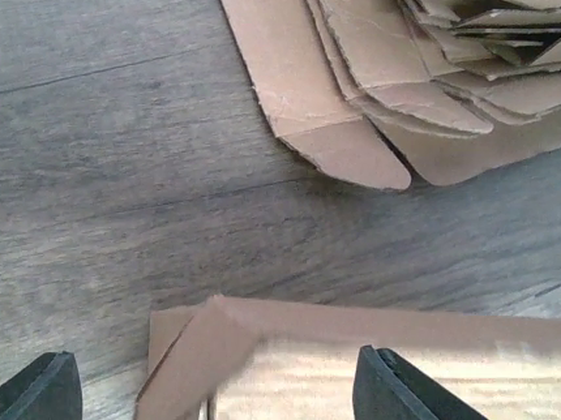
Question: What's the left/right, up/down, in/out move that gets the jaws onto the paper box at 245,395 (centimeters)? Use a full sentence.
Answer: Measured from the fingertips in the gripper frame, the paper box at 245,395 lies 0.8 cm to the right, 3.6 cm down and 3.0 cm forward.

